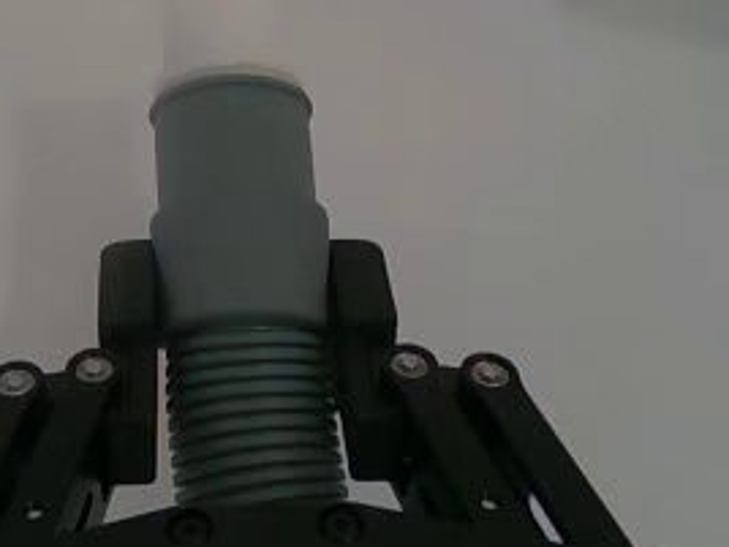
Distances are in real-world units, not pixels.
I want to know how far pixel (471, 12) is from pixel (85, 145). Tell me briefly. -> approx 3.4 in
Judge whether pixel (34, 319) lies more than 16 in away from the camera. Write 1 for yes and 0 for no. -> 0
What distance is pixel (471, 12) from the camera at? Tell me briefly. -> Around 8.9 in.
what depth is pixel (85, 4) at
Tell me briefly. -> Looks like 8.8 in.
